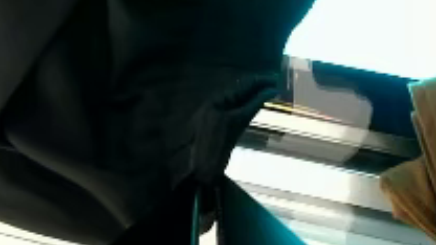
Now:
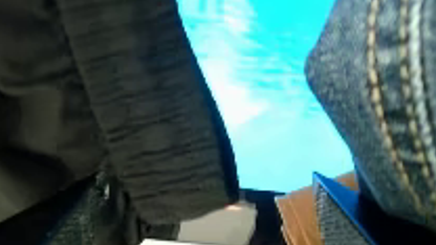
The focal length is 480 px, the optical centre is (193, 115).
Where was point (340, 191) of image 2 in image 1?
on the gripper
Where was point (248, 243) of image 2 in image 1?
[371, 130]
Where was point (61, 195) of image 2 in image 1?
on the gripper
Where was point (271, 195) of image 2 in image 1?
[402, 85]
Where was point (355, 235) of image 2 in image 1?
on the gripper
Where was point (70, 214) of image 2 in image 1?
on the gripper
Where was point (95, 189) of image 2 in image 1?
on the gripper
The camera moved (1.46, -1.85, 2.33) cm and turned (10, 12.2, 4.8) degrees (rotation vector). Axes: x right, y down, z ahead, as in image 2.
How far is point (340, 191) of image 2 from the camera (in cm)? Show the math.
Match in image 1: it moves with the camera, so can't triangulate
Depth by eye ≈ 15.2 cm
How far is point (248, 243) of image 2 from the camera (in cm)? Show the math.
Match in image 1: (371, 130)
Lens distortion: small
With the camera's turn undone = (371, 130) rotated by (-10, -12.2, -4.8) degrees = (268, 202)
Shift in y = 202 - 243 = -41 px
Pixels from centre = 202 - 115 = 87 px
Depth = (focal length * move down - pixels from centre * move ahead) / shift = (480 * (-1.85) - 87 * 2.33) / (-41) = (-888 - 202.71) / (-41) = -1090.71 / (-41) = 26.6 cm
